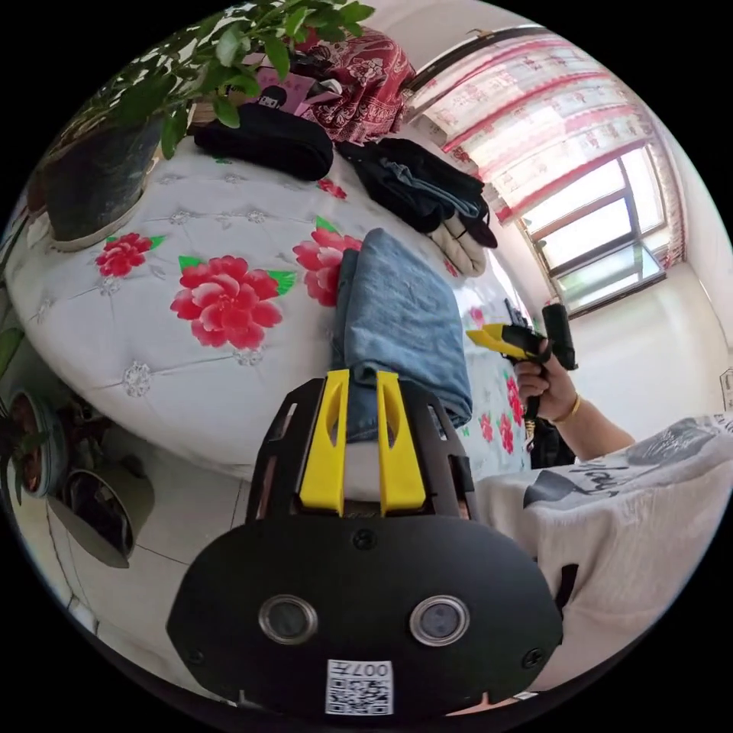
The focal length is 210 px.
how much deeper in the frame is the surface at (538, 285) than the surface at (297, 319)
Use a full sentence.
The surface at (538, 285) is farther from the camera than the surface at (297, 319) by 158.3 cm.
In terms of distance from the camera, does the surface at (243, 337) exceed the surface at (330, 385)? Reply YES or NO.
YES
Of the surface at (404, 215) and the surface at (528, 225), which one is farther from the camera? Use a full sentence.
In this photo, of the surface at (528, 225) and the surface at (404, 215), the more distant one is the surface at (528, 225).
Depth to the surface at (294, 223), please. Use a full sentence.
The camera sees the surface at (294, 223) at a depth of 28.8 cm.
I need the actual distance from the surface at (538, 285) to the surface at (528, 225), not the on-screen one. Use a full sentence.
The actual distance between the surface at (538, 285) and the surface at (528, 225) is close to 67.5 cm.
